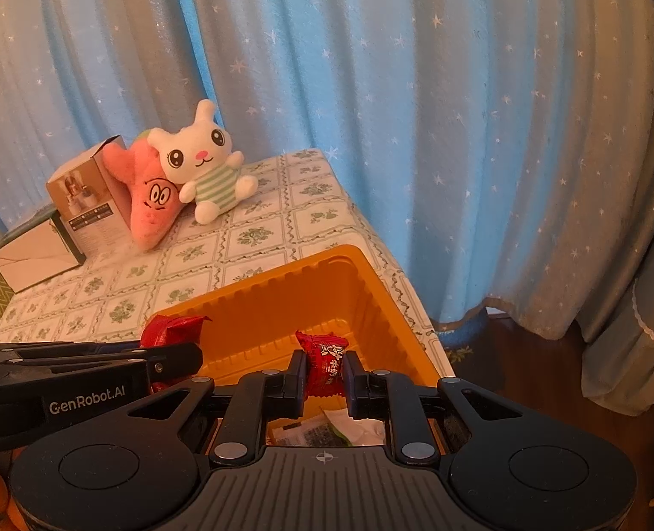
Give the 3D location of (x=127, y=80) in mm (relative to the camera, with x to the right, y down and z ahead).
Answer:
(-477, -457, 566)

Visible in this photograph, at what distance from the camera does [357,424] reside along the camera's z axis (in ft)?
0.69

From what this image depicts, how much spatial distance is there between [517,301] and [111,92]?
4.724ft

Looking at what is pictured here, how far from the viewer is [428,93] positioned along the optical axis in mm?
589

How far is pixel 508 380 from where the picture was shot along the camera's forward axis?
948 mm

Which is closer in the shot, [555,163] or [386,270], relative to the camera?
[386,270]

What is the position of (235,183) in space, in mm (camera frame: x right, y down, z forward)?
(-148, -134, 496)

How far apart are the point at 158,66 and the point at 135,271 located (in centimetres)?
42.6

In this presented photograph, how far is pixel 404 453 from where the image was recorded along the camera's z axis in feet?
0.18

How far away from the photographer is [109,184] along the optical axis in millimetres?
458

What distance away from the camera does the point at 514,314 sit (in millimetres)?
1063

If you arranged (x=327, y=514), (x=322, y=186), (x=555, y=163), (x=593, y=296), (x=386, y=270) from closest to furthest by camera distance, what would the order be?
(x=327, y=514) → (x=386, y=270) → (x=322, y=186) → (x=555, y=163) → (x=593, y=296)

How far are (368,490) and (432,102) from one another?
0.71 metres

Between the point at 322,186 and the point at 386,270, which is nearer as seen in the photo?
the point at 386,270

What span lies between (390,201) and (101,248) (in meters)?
0.68

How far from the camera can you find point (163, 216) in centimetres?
48.7

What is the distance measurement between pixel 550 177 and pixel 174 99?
0.95 metres

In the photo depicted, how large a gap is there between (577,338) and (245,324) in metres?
1.30

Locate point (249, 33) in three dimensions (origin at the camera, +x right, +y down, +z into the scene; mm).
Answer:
(-147, -450, 485)

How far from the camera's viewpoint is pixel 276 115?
61.7 cm

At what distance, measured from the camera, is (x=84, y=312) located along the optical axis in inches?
15.55

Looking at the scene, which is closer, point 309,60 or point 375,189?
point 309,60

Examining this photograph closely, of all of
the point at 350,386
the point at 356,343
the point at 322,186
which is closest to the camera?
the point at 350,386
